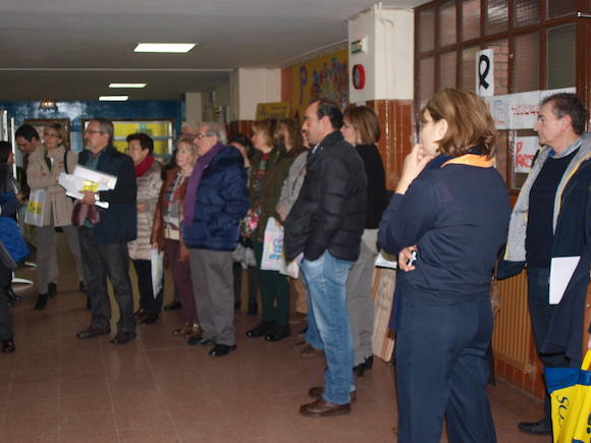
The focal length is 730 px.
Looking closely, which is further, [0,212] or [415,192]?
[0,212]

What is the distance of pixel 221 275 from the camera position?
4917 millimetres

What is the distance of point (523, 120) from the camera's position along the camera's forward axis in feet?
14.7

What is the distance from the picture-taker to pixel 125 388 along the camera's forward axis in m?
4.35

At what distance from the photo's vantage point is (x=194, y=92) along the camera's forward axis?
14374mm

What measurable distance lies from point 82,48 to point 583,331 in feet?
21.3

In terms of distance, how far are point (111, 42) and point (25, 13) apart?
5.71 feet

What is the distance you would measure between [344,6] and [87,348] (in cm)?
324

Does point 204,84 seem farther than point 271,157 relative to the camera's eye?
Yes

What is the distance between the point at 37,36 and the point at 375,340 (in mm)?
4300

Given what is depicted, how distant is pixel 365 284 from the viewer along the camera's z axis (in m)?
4.65

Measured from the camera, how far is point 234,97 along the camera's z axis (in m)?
10.5

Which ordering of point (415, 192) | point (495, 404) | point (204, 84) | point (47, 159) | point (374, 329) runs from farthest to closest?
point (204, 84) → point (47, 159) → point (374, 329) → point (495, 404) → point (415, 192)

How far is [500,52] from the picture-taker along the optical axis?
4.69 metres

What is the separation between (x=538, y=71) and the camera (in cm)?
434

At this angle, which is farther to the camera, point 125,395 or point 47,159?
point 47,159

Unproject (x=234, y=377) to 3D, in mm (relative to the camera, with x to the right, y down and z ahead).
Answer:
(-381, 978, 4548)

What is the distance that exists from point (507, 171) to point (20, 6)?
368cm

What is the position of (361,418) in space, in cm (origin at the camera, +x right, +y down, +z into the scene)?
(35, 105, 389)

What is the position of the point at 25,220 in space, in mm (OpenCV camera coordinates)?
(-2538, -10, 6771)

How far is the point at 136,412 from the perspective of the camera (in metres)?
3.95

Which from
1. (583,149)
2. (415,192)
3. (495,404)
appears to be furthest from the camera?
(495,404)

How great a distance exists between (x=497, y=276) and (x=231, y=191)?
1844 millimetres
